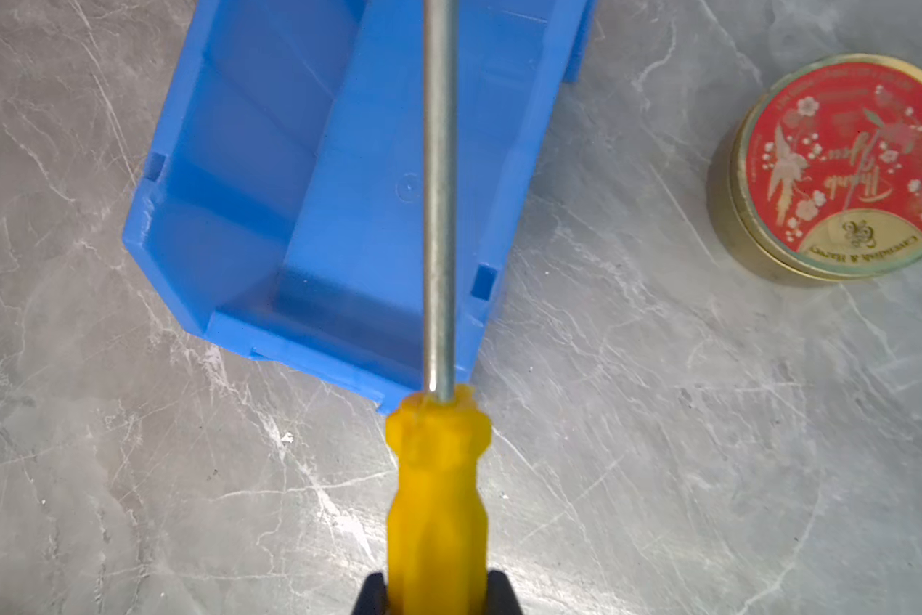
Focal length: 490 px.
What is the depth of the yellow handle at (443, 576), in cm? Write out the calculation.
Actual size ≈ 1.6 cm
Edges: (388, 576), (486, 576)
Size in pixels = 486 - 388 = 98 px
Distance = focal length * actual size / size in pixels = 490 * 1.6 / 98 = 8.0 cm
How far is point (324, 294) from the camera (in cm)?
30.1
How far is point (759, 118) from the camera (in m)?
0.230
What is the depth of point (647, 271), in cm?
27.3
